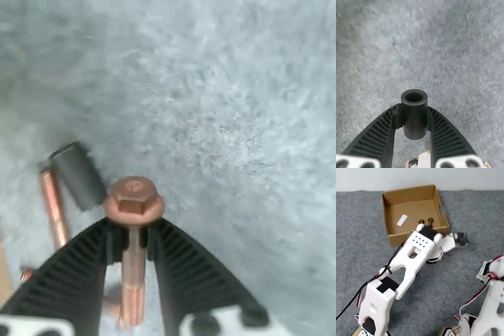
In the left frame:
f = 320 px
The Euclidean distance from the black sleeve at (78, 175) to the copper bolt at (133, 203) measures 5.4 cm.
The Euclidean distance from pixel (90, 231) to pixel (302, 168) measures 11.5 cm.
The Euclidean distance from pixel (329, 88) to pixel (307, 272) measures 10.5 cm.
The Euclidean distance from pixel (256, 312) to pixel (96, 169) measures 11.6 cm.
